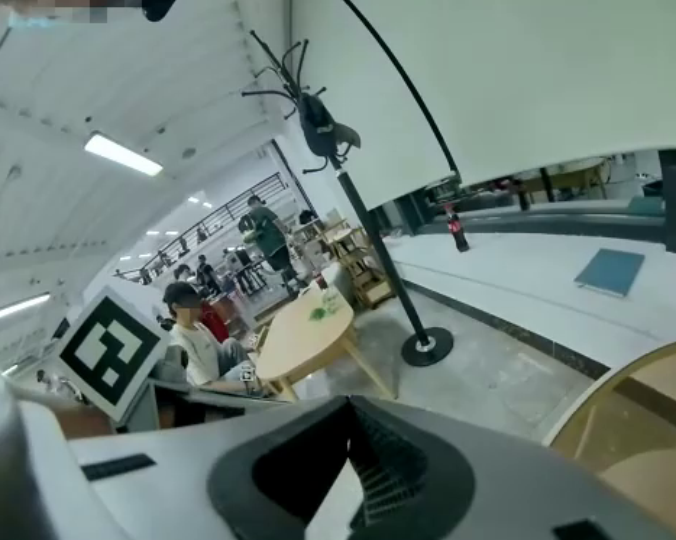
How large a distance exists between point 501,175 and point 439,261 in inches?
22.04

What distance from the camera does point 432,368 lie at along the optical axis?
94.3 cm

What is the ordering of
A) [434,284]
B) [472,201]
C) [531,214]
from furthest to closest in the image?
[472,201], [434,284], [531,214]

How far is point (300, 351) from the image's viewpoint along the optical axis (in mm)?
825

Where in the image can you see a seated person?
[199,340]

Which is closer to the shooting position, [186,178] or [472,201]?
[472,201]

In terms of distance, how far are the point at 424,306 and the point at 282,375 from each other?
3.733ft

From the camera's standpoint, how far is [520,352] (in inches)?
28.15

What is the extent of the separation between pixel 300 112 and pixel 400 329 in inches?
52.48

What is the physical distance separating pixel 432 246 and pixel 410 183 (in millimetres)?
442

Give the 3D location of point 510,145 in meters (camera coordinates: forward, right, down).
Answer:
(0.597, 0.592, -0.456)

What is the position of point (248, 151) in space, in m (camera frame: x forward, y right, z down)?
(3.409, -1.518, -2.018)

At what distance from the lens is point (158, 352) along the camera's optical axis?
0.113m

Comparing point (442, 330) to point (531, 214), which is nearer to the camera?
point (531, 214)

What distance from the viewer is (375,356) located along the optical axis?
4.177 feet

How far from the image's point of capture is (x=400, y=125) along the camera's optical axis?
1103mm

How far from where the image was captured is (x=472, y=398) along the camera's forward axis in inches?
26.50

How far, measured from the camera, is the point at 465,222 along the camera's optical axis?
48.36 inches
